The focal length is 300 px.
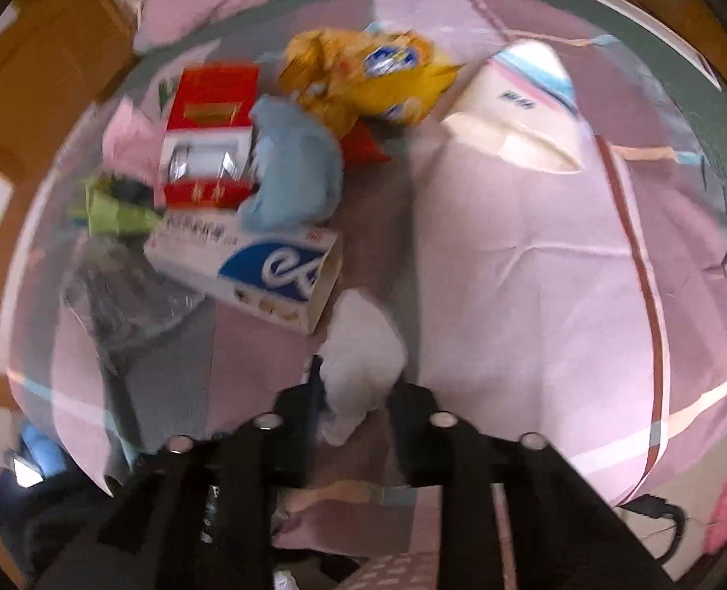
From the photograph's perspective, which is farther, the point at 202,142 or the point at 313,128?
the point at 202,142

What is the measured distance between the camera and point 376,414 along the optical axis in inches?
5.21

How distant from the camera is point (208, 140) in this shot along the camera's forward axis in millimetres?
142

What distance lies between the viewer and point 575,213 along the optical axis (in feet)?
0.469

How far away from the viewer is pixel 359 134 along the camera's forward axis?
0.156 meters

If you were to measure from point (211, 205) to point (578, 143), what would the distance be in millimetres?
230

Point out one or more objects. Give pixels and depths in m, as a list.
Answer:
- crumpled white tissue wad [362, 357]: 0.105 m

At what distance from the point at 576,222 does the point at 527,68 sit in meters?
0.103

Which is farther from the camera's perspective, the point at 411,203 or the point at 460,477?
the point at 411,203

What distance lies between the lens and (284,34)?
0.283 meters

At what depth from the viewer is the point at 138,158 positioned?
14.5 centimetres

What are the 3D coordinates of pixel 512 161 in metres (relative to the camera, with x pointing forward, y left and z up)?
(0.160, -0.095, 0.084)

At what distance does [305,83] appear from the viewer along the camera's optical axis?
0.153m

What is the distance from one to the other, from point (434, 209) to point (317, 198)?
0.223ft

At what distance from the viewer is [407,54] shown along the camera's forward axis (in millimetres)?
154

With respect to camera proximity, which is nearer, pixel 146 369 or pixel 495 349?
pixel 495 349

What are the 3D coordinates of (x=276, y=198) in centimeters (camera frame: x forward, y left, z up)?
(11.8, 3.6, 4.1)

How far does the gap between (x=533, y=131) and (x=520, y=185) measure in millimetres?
35
